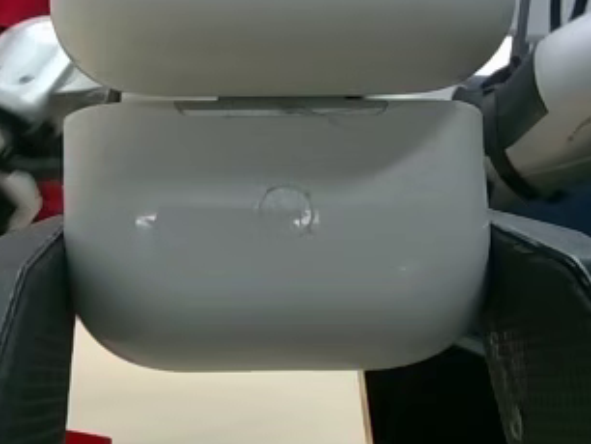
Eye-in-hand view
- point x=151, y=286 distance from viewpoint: 8.7 cm
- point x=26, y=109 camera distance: 31.1 cm
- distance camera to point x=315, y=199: 9.0 cm
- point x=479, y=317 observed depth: 9.6 cm
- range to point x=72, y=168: 9.0 cm
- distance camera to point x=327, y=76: 8.7 cm
